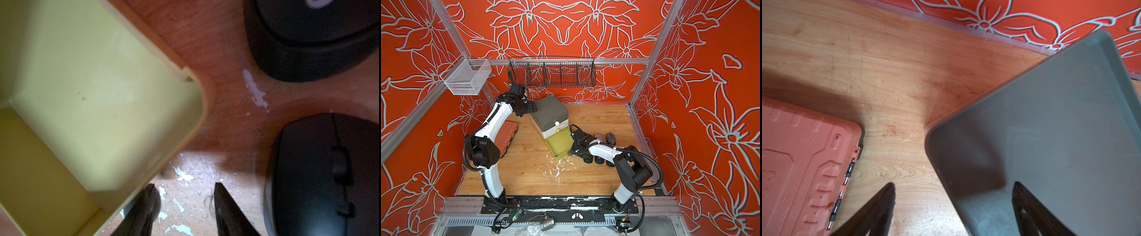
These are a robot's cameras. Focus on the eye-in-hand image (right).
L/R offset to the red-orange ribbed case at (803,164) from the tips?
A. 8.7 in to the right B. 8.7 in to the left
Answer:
B. 8.7 in to the left
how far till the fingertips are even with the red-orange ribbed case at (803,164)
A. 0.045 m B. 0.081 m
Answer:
B. 0.081 m
